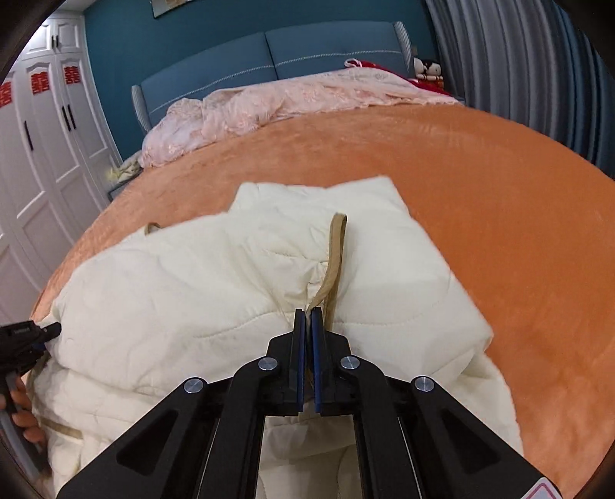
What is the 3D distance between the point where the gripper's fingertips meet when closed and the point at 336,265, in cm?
4.0

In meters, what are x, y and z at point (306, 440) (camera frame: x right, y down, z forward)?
(-0.001, 0.088, 0.091)

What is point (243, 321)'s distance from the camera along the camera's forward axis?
14.5 centimetres

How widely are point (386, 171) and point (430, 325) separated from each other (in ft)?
0.936

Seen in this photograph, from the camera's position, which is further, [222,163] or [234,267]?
[222,163]

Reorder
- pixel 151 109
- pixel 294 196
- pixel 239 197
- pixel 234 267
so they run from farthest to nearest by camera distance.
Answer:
pixel 151 109
pixel 239 197
pixel 294 196
pixel 234 267

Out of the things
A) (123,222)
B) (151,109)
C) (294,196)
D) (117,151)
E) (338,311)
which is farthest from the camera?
(117,151)

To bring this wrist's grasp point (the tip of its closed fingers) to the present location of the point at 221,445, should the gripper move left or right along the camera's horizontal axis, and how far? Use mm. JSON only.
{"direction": "left", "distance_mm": 23}

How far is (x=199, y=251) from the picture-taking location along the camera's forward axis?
0.198 metres

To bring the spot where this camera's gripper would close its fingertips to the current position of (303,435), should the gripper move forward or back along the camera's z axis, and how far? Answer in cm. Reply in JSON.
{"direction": "back", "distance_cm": 3.7}

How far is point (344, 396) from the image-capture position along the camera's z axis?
0.068 m

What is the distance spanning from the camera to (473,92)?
3.468ft

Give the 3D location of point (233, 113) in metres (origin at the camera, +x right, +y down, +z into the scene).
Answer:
(-0.358, -0.679, 0.931)

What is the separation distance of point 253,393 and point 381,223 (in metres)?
0.152

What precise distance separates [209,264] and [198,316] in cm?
4.8

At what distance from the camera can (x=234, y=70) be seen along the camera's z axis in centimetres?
108.7

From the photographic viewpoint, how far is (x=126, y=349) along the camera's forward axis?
142 mm

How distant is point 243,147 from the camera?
2.239 feet

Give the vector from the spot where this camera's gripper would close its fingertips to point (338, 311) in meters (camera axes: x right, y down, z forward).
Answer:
(0.016, -0.006, 0.007)

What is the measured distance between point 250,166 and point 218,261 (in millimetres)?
378

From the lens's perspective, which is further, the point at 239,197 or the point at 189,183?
the point at 189,183

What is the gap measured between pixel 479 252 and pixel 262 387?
0.209 meters

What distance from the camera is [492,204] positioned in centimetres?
22.7

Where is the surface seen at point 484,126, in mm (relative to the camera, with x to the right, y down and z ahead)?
(566, -427, 524)

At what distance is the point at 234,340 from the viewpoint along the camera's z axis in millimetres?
137

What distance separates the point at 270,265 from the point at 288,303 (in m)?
0.035

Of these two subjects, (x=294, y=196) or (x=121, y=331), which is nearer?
(x=121, y=331)
